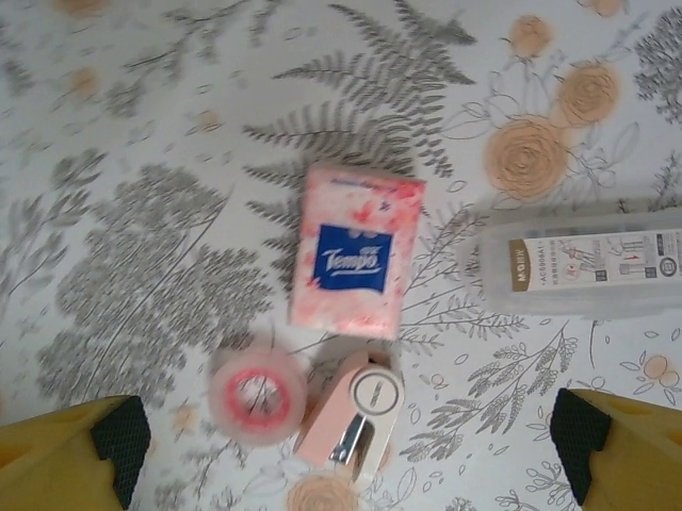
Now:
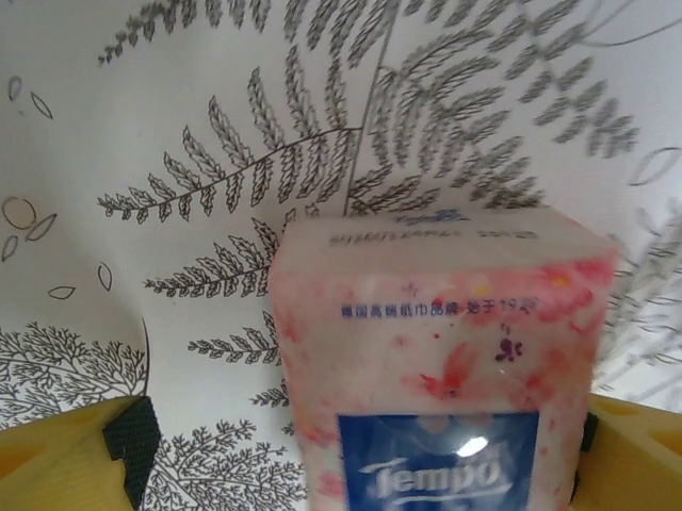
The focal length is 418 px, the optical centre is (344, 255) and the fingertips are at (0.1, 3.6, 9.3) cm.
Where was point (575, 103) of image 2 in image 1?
[433, 153]
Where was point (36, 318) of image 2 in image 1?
[183, 166]
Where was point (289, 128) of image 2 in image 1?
[330, 125]
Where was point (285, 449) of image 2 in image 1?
[266, 275]
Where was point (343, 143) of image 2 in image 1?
[349, 138]
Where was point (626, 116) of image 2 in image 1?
[449, 164]
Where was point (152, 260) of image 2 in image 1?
[252, 157]
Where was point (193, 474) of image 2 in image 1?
[212, 277]
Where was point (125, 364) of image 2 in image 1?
[212, 201]
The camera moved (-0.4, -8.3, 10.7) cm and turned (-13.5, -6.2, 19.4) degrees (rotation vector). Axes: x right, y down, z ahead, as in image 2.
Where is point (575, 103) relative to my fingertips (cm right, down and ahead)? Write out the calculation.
Same point in image 1: (433, 153)
Lens distortion: small
With the camera's turn undone = (433, 153) rotated by (13.5, 6.2, -19.4) degrees = (430, 1)
Shift in x = 430 − 575 = -145 px
Pixels from centre = 430 − 344 = 86 px
Depth = (focal length × move right − pixels from centre × move ahead) / shift = (418 × (-0.4) − 86 × 10.7) / (-145) = (-167.2 − 920.2) / (-145) = -1087.4 / (-145) = 7.5 cm
Right of the camera = (x − centre x) × depth / focal length = (575 − 344) × 7.5 / 418 = 4.1 cm
Down from the camera = (y − centre y) × depth / focal length = (103 − 255) × 7.5 / 418 = -2.7 cm
From the fingertips = (right, down, depth) − fingertips = (4.1, -2.7, 7.5) − (0.1, 3.6, 9.3) = (4.0, -6.3, -1.8) cm
Would the fingertips close on that exact spot? no
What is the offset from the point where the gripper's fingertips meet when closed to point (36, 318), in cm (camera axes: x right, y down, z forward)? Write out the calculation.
Same point in image 1: (183, 166)
Lens distortion: small
With the camera's turn undone = (183, 166) rotated by (13.5, 6.2, -19.4) degrees = (187, 118)
Shift in y = 118 − 318 = -200 px
Pixels from centre = 118 − 255 = -137 px
Depth = (focal length × move down − pixels from centre × move ahead) / shift = (418 × (-8.3) − (-137) × 10.7) / (-200) = (-3469.4 − (-1465.9)) / (-200) = -2003.5 / (-200) = 10.0 cm
Right of the camera = (x − centre x) × depth / focal length = (36 − 344) × 10.0 / 418 = -7.4 cm
Down from the camera = (y − centre y) × depth / focal length = (318 − 255) × 10.0 / 418 = 1.5 cm
From the fingertips = (right, down, depth) − fingertips = (-7.4, 1.5, 10.0) − (0.1, 3.6, 9.3) = (-7.5, -2.1, 0.7) cm
Would the fingertips close on that exact spot? no
